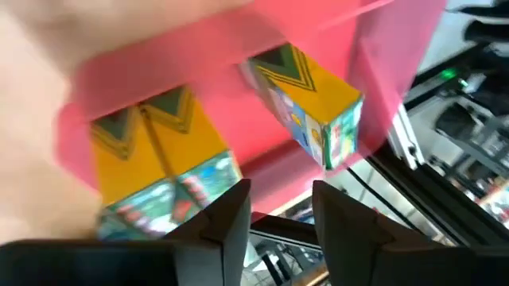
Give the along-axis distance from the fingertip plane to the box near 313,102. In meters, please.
0.030 m
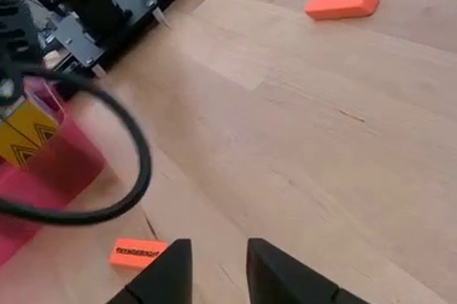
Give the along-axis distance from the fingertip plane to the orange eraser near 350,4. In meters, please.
0.265 m
